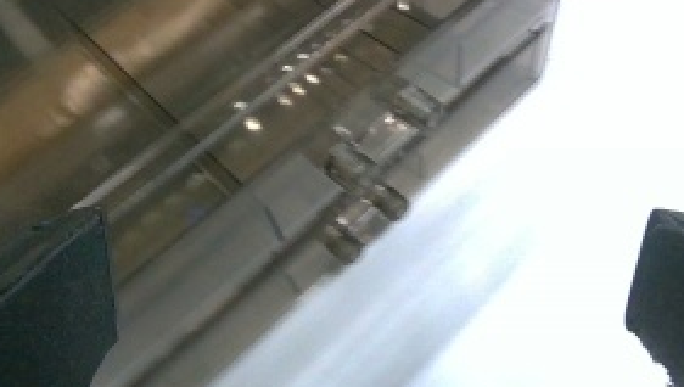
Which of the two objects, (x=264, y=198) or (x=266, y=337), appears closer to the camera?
(x=264, y=198)

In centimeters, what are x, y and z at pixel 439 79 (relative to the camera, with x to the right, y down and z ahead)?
(3.3, -3.9, 18.5)

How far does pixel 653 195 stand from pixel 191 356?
18.8 centimetres

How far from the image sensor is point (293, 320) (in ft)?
0.682

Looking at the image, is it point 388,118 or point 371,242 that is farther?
point 371,242

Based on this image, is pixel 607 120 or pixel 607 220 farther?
pixel 607 120

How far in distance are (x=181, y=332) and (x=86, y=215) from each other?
0.310ft

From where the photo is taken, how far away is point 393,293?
0.682 ft

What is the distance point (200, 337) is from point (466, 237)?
11.0 centimetres

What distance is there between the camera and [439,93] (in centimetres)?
19.1

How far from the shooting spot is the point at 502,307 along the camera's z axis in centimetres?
19.9

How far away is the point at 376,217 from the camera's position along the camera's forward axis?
0.209 meters

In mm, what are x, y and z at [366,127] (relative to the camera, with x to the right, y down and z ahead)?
(8, -21, 170)

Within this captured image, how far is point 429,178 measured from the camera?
0.752 feet

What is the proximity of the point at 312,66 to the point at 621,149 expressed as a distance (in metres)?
0.153

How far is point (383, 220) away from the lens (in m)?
0.220

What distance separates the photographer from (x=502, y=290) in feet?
0.665

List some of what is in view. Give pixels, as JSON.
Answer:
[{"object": "box", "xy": [208, 98]}]
